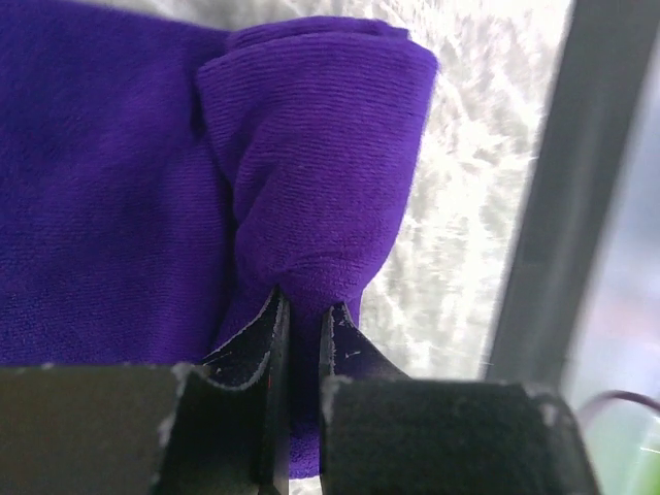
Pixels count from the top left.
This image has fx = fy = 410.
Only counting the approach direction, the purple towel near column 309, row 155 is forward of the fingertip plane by 13 mm.
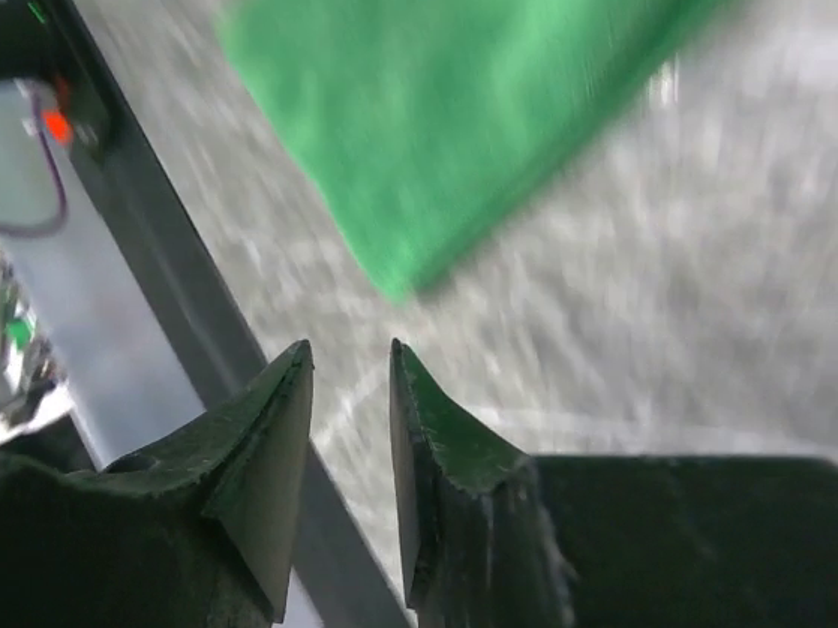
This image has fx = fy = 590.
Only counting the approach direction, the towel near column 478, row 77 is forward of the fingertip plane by 103 mm.
